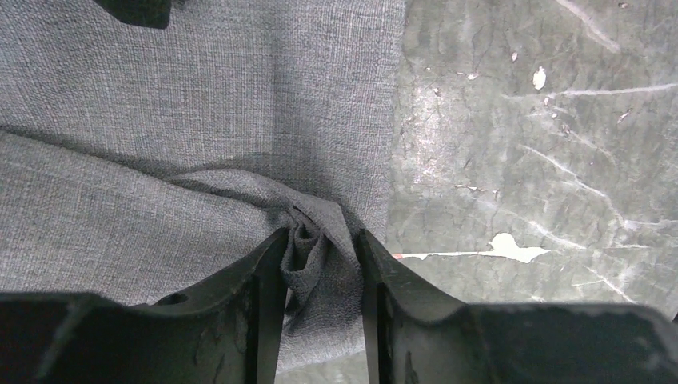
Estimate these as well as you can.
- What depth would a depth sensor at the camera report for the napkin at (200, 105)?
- Depth: 126 mm.
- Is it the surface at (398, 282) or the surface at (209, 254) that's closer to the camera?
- The surface at (398, 282) is closer.
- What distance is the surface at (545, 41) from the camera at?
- 133 mm, roughly.
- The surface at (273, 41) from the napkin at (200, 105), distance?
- I get 35 mm.
